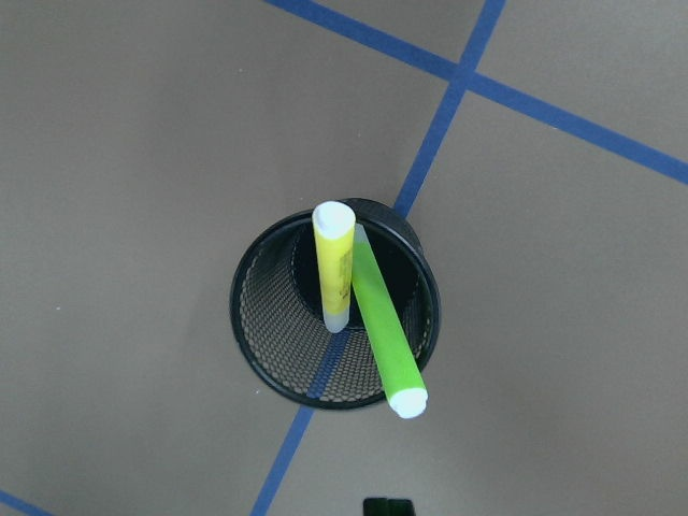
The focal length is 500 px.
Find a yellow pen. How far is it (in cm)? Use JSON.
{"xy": [333, 217], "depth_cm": 18.1}
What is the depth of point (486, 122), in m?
0.276
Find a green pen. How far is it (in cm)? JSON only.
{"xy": [402, 381], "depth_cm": 18.6}
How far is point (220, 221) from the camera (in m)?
0.306
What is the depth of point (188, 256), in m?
0.314
